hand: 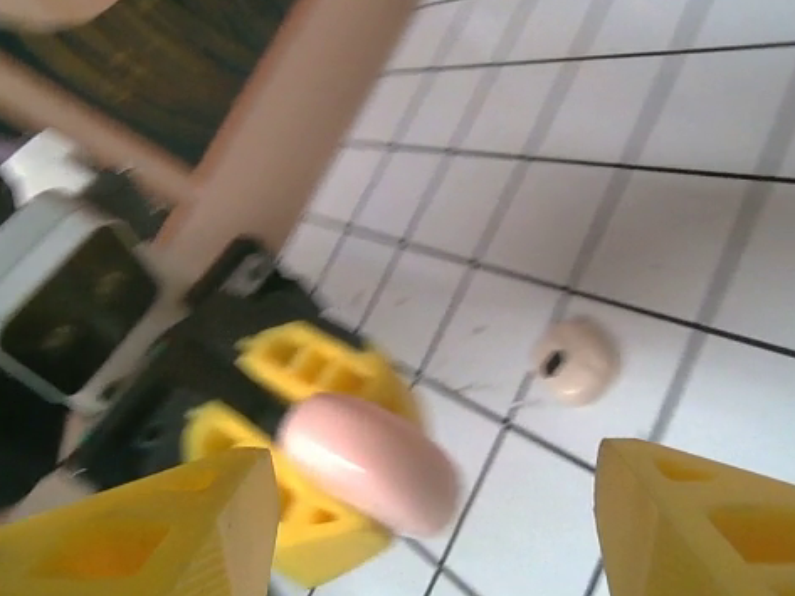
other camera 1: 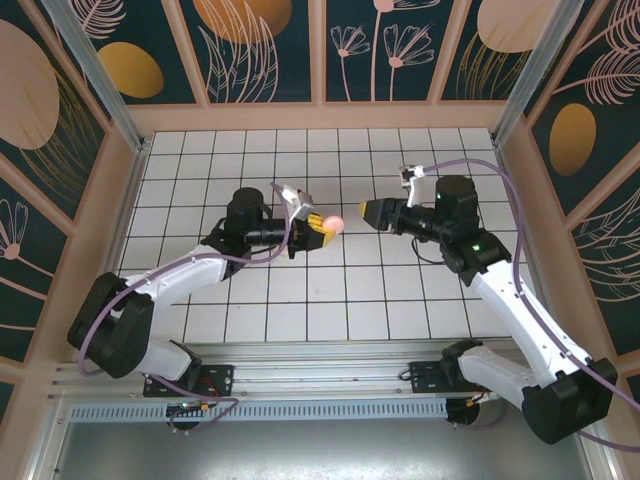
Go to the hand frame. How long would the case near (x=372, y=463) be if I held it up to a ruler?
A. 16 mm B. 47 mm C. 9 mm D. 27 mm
B. 47 mm
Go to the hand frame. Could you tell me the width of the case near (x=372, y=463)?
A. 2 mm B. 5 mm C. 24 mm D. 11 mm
C. 24 mm
